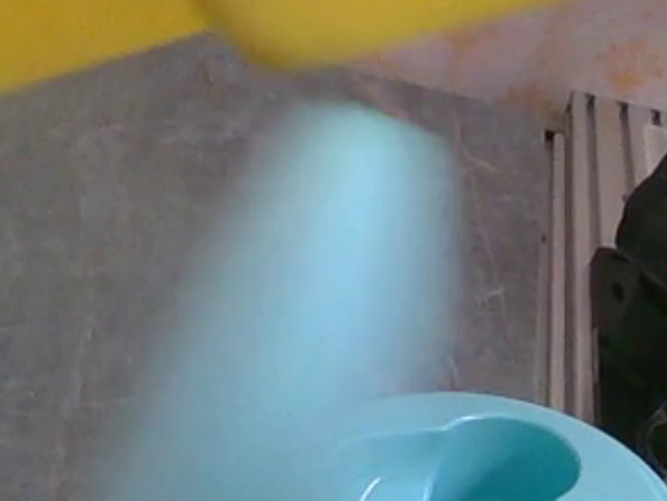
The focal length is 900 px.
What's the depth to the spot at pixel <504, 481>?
roughly 8.7 centimetres
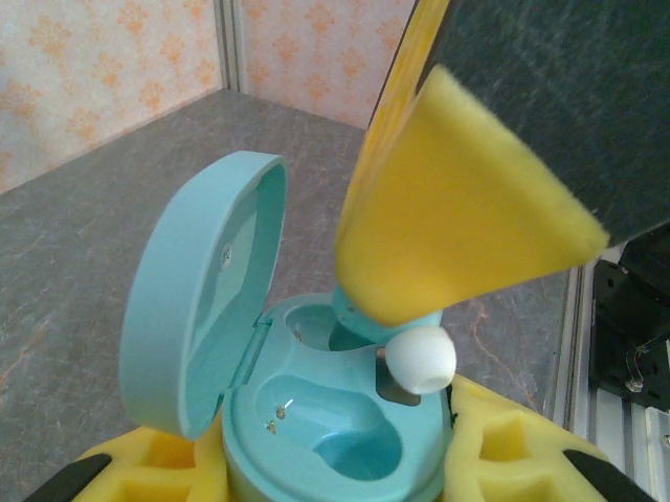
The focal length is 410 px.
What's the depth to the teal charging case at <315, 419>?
roughly 7.2 centimetres
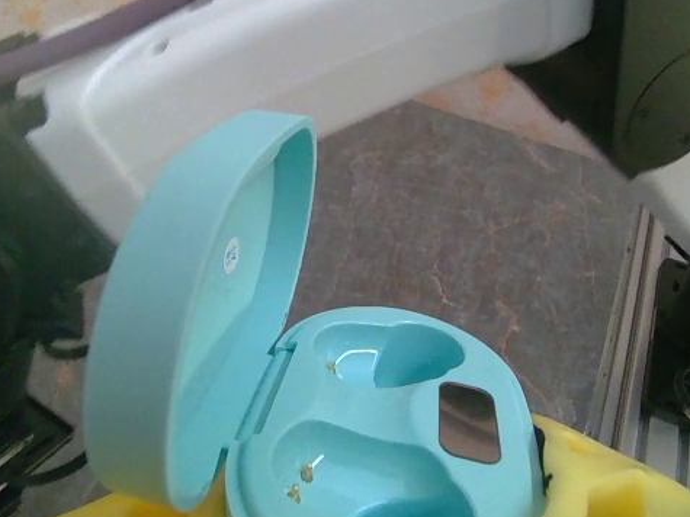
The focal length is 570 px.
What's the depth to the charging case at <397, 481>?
roughly 7.3 centimetres
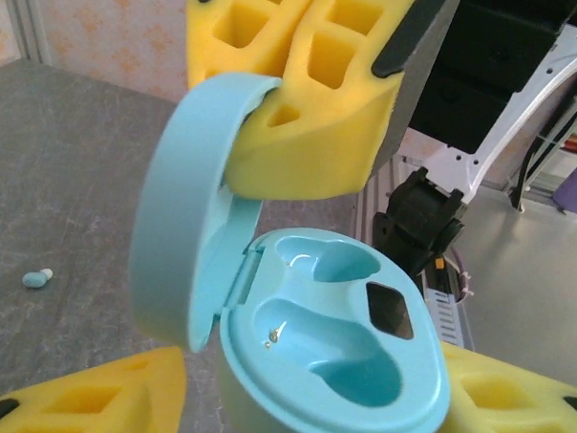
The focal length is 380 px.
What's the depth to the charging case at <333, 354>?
roughly 7.3 centimetres
